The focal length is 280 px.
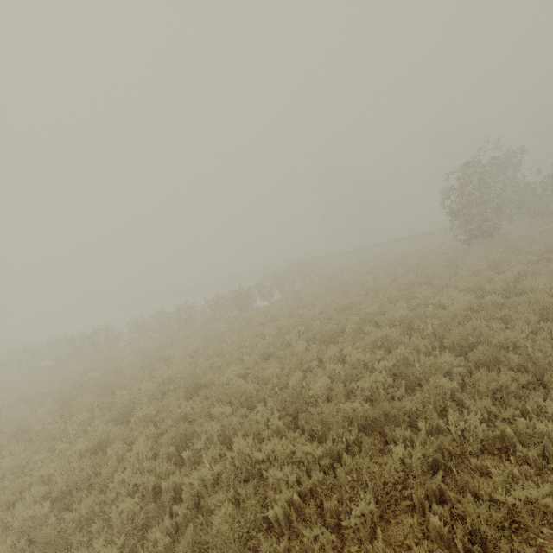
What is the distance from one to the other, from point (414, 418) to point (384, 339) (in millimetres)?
3055

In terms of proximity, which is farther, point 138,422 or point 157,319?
point 157,319

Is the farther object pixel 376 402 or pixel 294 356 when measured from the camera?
pixel 294 356

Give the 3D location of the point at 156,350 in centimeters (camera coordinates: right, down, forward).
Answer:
(-613, 378, 1416)

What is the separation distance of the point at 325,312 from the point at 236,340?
4.29 meters

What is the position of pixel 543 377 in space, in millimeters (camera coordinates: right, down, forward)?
(5125, 1936, 5316)

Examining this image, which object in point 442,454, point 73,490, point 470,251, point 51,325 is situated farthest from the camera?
point 51,325

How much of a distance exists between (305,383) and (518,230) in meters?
21.4

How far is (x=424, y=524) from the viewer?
3447mm

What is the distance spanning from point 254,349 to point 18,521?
6552 mm

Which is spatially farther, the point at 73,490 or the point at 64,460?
the point at 64,460

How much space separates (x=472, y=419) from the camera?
4160 millimetres

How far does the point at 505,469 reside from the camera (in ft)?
12.2

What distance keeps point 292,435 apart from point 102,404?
7174mm

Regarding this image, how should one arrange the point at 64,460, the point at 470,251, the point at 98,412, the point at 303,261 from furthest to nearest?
the point at 303,261 → the point at 470,251 → the point at 98,412 → the point at 64,460

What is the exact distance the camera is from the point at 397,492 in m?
3.98

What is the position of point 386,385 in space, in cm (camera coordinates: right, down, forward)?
(238, 236, 596)

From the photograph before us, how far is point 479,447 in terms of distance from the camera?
4.17 meters

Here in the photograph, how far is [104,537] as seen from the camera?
4.01 meters
